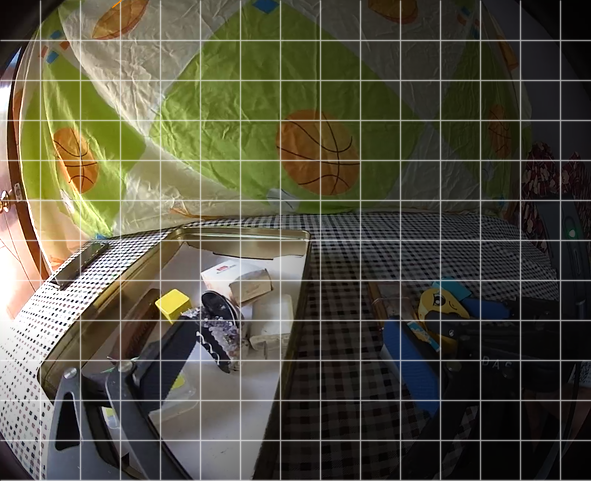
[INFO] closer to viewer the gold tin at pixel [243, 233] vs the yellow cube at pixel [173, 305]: The yellow cube.
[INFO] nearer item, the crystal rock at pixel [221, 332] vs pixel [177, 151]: The crystal rock at pixel [221, 332].
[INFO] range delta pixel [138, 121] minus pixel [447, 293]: 11 cm.
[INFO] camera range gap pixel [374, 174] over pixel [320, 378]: 24 cm.
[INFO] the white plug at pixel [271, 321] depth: 18 cm.
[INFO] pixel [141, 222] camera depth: 40 cm.
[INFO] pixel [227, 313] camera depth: 17 cm.
